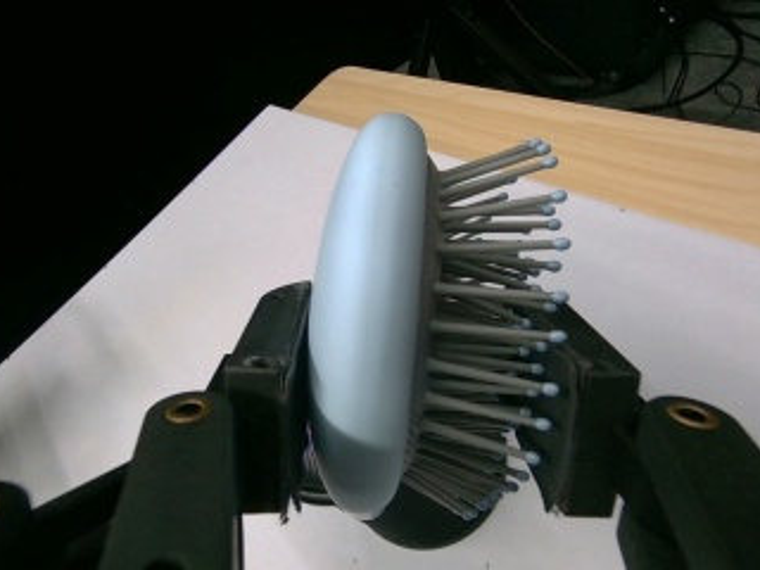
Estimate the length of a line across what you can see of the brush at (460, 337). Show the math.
Actual span ≈ 3.9 cm
Edge pixels: (308, 318), (549, 348)
Span in the image = √((549 − 308)² + (348 − 318)²) = 243 px
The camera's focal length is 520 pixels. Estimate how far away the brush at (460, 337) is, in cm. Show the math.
Distance from the camera = focal length × actual span ÷ span in the image = 520 × 3.9 ÷ 243 = 8.3 cm
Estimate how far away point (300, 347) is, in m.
0.08
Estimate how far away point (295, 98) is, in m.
1.21
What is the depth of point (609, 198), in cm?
33.9
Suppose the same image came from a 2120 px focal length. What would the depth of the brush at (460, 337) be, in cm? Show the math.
Distance from the camera = focal length × actual span ÷ span in the image = 2120 × 3.9 ÷ 243 = 34.0 cm
